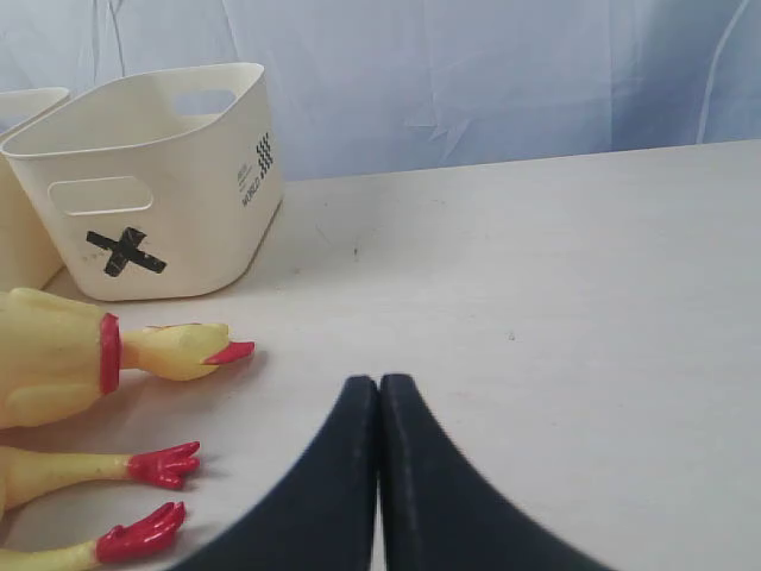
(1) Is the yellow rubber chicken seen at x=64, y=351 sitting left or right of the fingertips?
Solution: My answer: left.
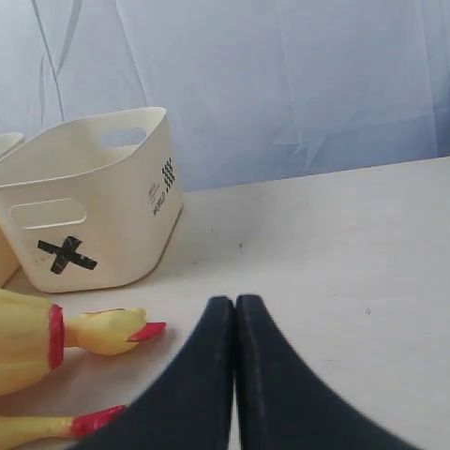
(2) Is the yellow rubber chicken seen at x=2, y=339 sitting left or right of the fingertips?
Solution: My answer: left.
